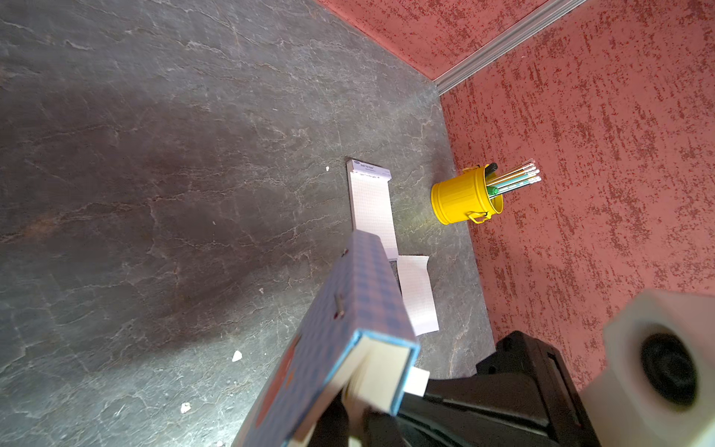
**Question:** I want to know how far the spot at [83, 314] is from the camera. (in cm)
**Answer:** 17.7 cm

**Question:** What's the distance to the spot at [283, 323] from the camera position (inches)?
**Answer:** 10.8 in

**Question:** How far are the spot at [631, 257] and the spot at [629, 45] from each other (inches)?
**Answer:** 15.5 in

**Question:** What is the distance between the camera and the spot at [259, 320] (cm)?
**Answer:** 25.8 cm

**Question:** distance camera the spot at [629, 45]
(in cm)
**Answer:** 49.8 cm

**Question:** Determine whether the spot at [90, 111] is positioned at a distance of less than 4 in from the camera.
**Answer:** no

